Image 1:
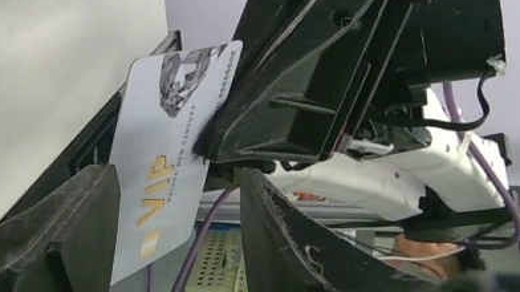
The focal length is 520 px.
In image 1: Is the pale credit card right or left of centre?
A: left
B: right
A: left
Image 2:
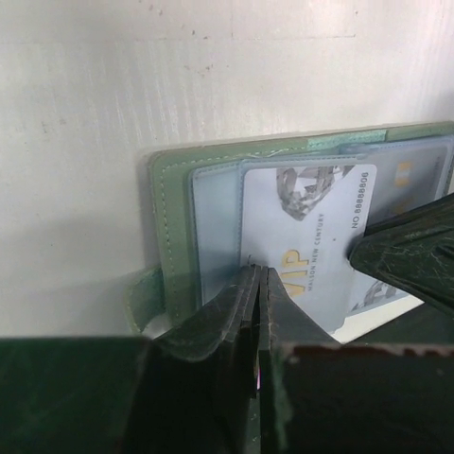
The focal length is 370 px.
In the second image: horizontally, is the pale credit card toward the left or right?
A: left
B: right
B: right
